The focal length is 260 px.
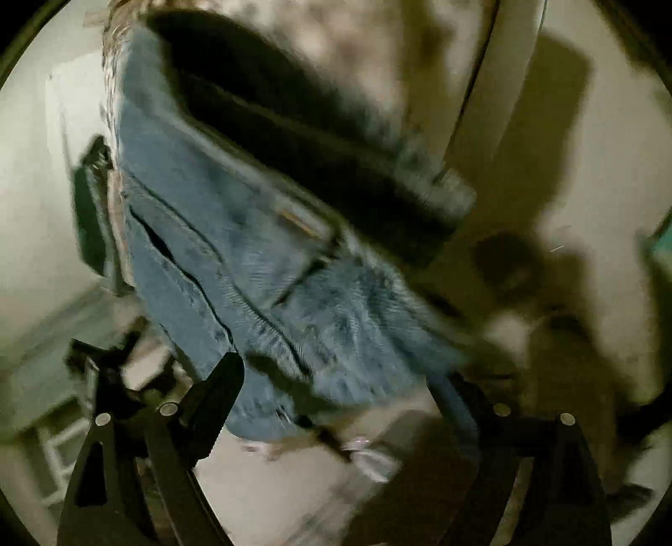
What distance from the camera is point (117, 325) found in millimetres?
1450
